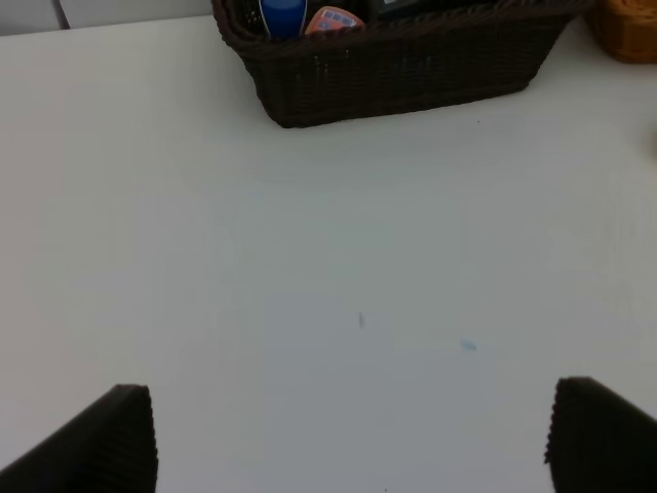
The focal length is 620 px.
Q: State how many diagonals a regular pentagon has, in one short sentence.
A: A regular pentagon has five diagonals.
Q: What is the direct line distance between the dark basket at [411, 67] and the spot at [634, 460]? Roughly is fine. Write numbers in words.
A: forty-one centimetres
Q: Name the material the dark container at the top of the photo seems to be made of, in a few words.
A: Woven wicker or rattan-like material
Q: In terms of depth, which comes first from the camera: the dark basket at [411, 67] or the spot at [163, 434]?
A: the spot at [163, 434]
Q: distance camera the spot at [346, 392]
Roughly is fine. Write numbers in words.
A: thirty-seven centimetres
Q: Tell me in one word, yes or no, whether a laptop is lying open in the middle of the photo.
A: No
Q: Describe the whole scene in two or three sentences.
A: A mostly bare, pale surface with a few small marks fills most of the view. At the top is a dark woven basket holding a few items, including something blue and something orange-pink, and part of a brown object shows in the top right corner. Two dark gripper tips reach in from the bottom corners.
